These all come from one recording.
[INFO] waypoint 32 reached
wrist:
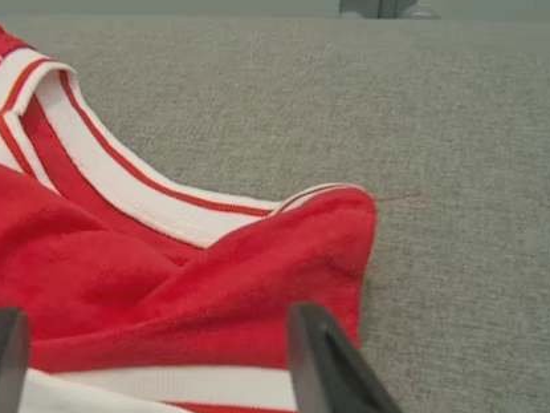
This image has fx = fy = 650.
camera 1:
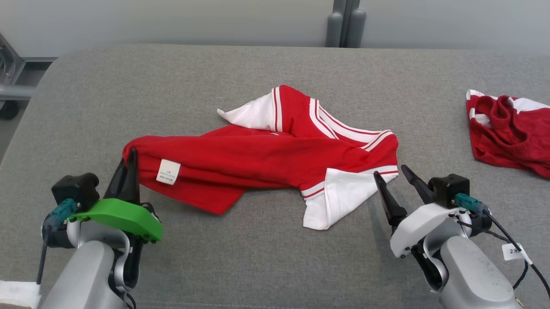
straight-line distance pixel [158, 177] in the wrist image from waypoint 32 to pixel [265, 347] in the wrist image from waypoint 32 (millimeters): 82
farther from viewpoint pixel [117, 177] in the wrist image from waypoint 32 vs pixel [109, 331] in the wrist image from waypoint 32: pixel [117, 177] in the wrist image from waypoint 32
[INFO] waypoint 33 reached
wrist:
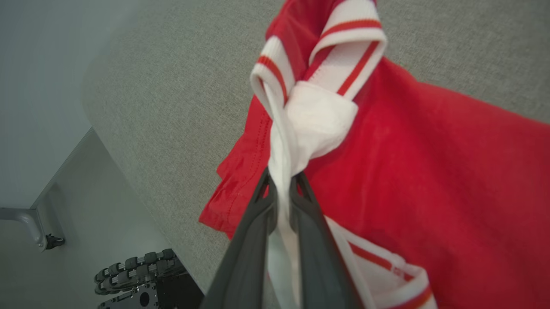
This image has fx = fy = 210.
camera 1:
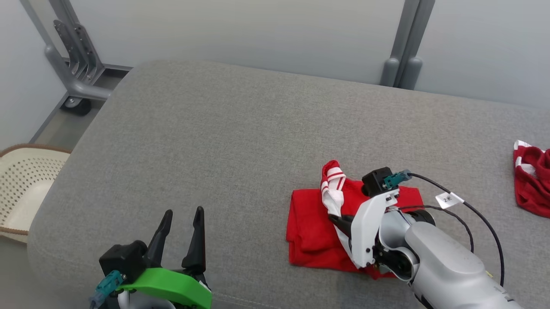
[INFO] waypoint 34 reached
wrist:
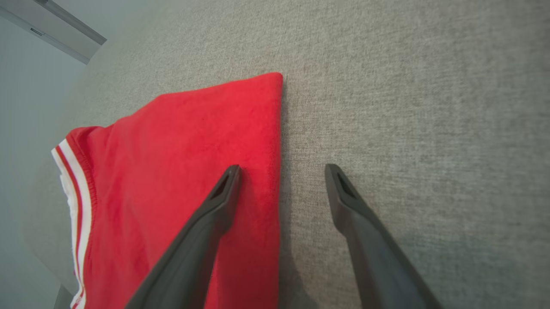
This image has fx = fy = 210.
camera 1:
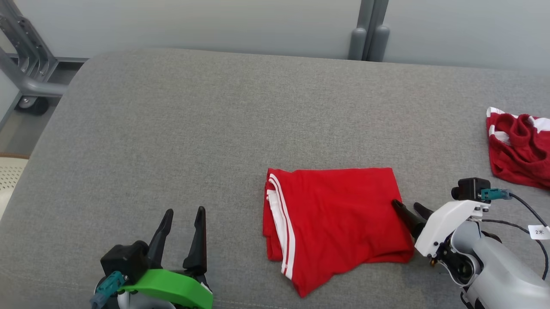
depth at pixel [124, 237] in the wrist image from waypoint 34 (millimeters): 150
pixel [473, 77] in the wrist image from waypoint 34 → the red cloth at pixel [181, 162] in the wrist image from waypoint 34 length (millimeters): 166
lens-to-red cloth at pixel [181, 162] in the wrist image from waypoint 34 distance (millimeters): 145
